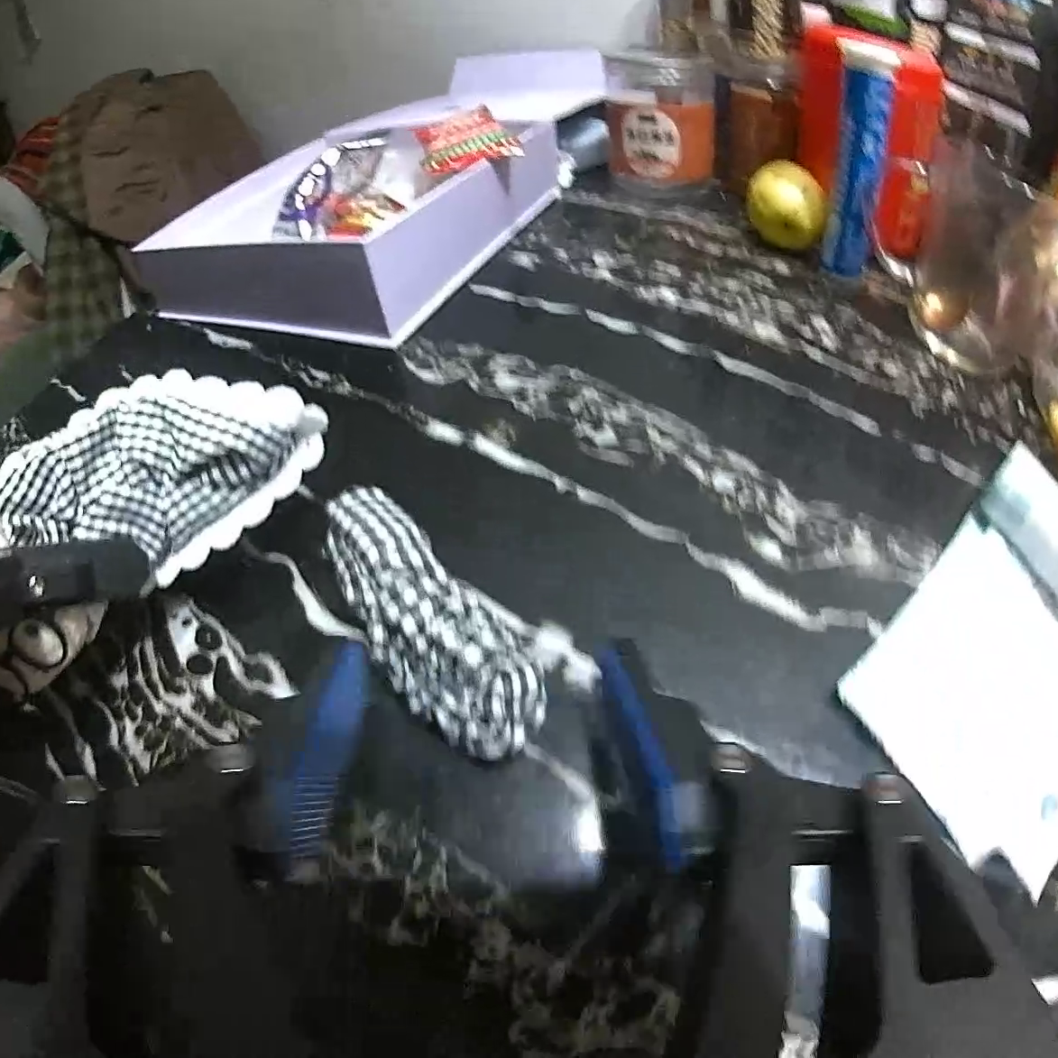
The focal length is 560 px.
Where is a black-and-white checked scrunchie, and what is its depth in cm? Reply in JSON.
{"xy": [470, 673], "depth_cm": 13.2}
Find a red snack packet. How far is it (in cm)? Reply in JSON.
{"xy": [474, 135], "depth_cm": 29.1}
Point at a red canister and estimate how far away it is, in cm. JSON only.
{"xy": [900, 208], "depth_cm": 24.3}
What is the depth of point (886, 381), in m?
0.205
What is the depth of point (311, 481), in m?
0.210
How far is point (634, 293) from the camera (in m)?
0.267
